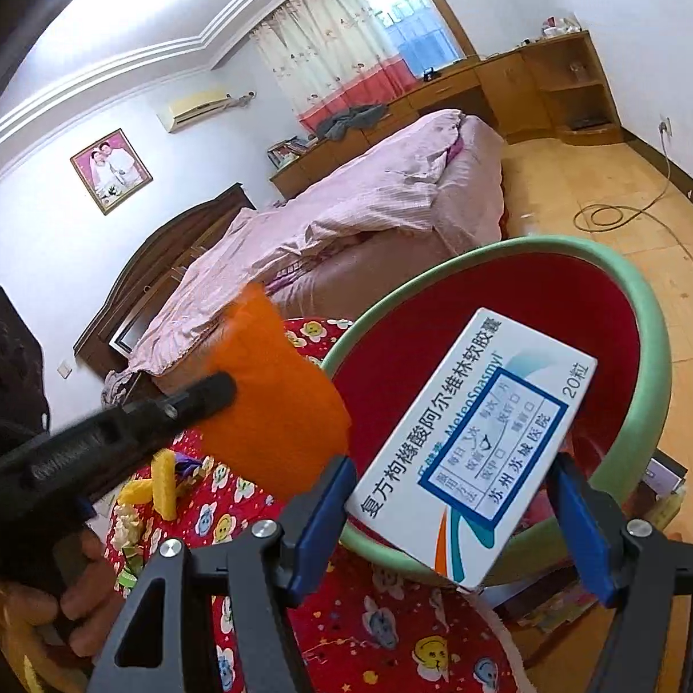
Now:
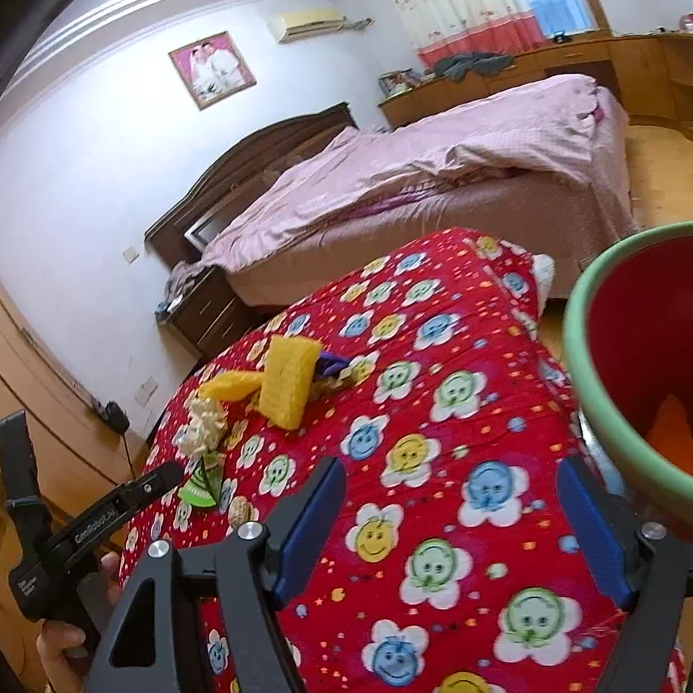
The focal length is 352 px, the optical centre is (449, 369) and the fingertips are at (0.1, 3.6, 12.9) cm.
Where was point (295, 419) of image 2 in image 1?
[169, 513]
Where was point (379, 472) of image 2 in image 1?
[210, 544]
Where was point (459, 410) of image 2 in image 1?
[246, 492]
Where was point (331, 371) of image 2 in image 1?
[188, 471]
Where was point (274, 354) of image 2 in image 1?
[154, 464]
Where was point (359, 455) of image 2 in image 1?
[203, 533]
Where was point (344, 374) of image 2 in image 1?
[195, 473]
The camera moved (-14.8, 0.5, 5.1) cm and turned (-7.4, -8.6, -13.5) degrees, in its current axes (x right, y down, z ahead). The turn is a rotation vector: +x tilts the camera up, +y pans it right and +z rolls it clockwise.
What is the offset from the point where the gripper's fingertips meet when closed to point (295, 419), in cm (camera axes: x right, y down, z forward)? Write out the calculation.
Match in image 1: (169, 513)
Lens distortion: too large to triangulate
Depth by eye: about 26.3 cm
Right of the camera: about -12.4 cm
Down from the camera: about 4.0 cm
Offset = (right, down, depth) - fingertips = (-12.4, 4.0, 26.3) - (0.1, 3.6, 12.9) = (-12.5, 0.4, 13.4) cm
Would closing now pinch that exact spot? no
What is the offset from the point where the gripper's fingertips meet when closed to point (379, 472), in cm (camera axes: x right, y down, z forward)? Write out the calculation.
Match in image 1: (210, 544)
Lens distortion: too large to triangulate
Depth by eye: about 21.3 cm
Right of the camera: about -4.4 cm
Down from the camera: about 6.5 cm
Offset = (right, down, depth) - fingertips = (-4.4, 6.5, 21.3) - (0.1, 3.6, 12.9) = (-4.5, 2.9, 8.4) cm
Would closing now pinch that exact spot? no
